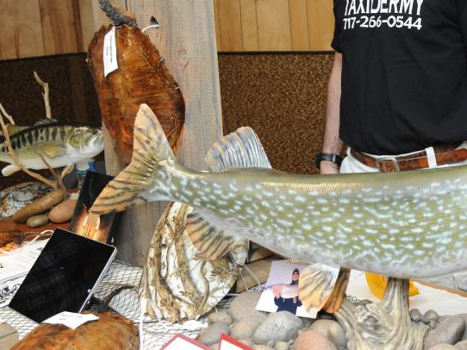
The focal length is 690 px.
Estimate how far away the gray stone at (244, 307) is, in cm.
136.0
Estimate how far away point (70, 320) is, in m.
1.264
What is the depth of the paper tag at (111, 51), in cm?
168.8
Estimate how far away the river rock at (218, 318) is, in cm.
133.6
